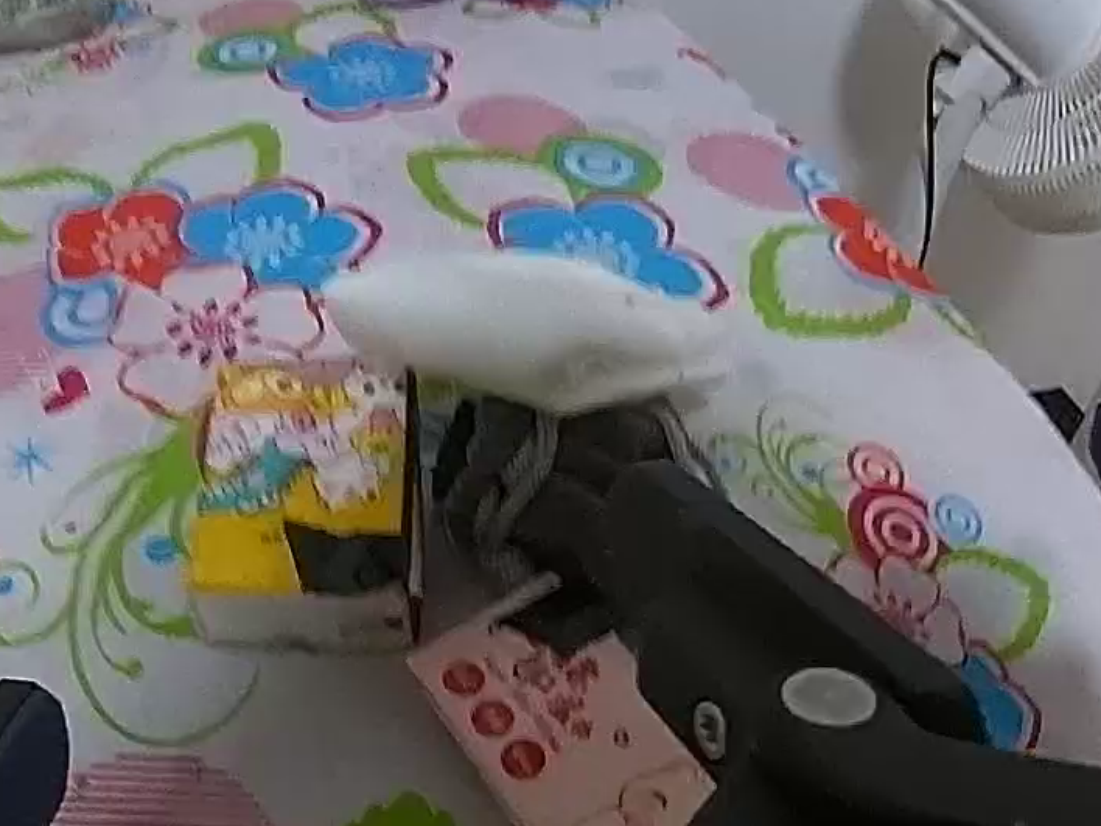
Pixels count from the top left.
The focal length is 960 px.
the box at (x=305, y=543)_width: 5 cm
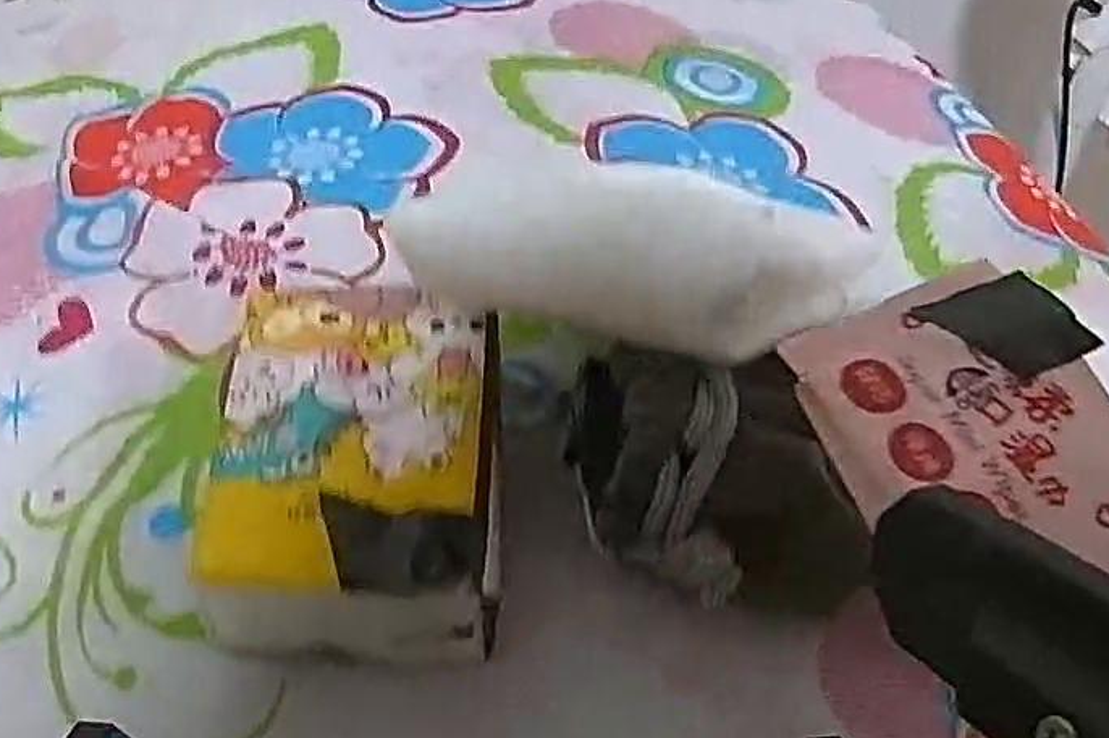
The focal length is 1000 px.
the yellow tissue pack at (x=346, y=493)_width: 5 cm
